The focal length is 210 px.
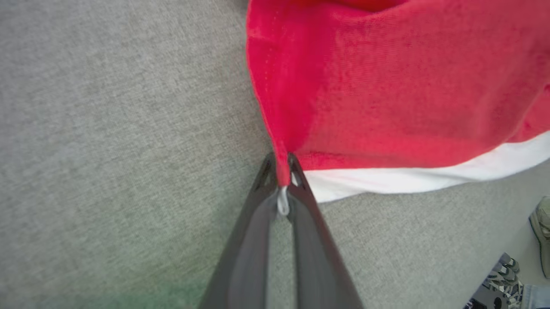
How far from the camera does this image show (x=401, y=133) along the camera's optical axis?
0.116 meters

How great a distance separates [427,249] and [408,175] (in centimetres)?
4.7

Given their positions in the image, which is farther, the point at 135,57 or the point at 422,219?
the point at 422,219

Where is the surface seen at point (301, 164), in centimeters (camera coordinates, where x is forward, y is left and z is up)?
(10.7, -1.4, -0.8)

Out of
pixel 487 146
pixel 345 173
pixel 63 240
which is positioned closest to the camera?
pixel 63 240

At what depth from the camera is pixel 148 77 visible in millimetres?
92

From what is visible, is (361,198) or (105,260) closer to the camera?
(105,260)

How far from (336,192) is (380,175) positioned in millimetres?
30

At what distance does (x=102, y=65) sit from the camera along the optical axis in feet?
0.289

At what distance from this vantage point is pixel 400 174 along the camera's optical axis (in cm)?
12.0

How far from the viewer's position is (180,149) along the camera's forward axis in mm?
91

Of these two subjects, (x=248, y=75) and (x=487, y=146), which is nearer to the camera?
(x=248, y=75)

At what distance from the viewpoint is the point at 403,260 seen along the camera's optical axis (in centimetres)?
11.7

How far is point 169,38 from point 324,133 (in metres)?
0.088

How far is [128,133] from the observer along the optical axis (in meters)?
0.086

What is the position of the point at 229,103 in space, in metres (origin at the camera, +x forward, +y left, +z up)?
(0.100, 0.021, 0.021)

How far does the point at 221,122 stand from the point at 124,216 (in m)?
0.055

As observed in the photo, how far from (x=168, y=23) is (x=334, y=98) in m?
0.089

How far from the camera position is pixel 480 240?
143mm

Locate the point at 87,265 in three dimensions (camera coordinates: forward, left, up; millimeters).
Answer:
(76, 71, -45)

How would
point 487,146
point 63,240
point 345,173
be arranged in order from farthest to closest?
point 487,146, point 345,173, point 63,240

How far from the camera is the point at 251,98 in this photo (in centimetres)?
10.3
